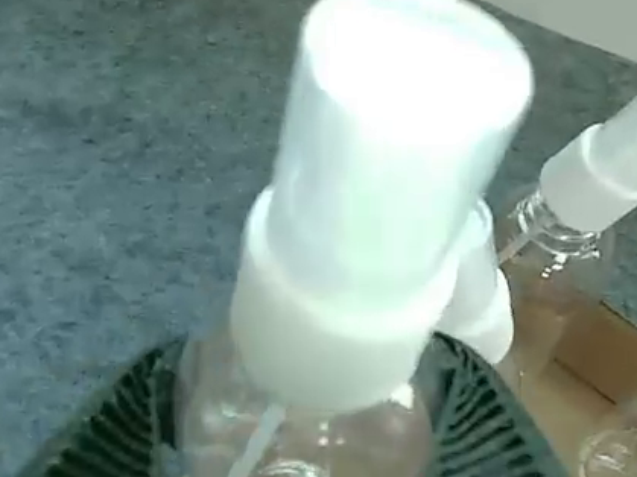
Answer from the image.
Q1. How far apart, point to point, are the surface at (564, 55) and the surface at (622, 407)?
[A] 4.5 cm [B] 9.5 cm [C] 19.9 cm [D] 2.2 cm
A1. [C]

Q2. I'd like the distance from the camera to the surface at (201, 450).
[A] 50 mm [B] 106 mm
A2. [B]

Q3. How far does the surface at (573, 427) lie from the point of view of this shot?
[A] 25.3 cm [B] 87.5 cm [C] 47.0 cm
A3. [A]

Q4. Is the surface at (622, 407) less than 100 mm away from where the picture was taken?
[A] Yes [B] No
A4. [B]

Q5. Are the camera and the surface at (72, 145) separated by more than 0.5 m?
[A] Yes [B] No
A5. [B]

